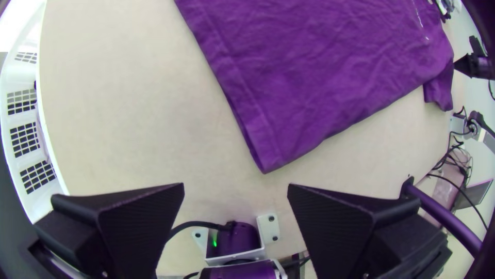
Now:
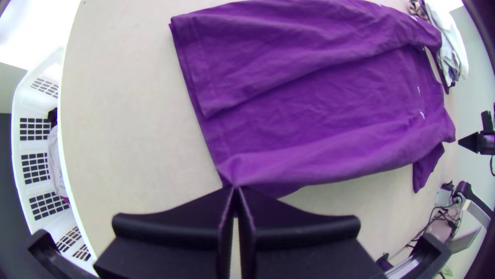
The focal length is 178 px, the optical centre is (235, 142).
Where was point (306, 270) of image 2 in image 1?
on the gripper
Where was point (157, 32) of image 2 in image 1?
out of view
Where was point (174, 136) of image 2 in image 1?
[144, 12]
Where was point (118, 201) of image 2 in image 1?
[85, 106]
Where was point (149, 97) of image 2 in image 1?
out of view
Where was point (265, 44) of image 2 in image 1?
out of view
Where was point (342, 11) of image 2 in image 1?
out of view
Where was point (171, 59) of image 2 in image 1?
out of view
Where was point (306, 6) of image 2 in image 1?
out of view
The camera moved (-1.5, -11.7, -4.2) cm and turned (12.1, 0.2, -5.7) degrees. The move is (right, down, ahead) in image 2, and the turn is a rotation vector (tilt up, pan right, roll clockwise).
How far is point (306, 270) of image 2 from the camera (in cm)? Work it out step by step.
Same point in image 1: it moves with the camera, so can't triangulate
Depth: about 3.1 cm
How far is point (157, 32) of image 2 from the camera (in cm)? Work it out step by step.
Same point in image 1: out of view, so can't triangulate
Depth: about 20.3 cm
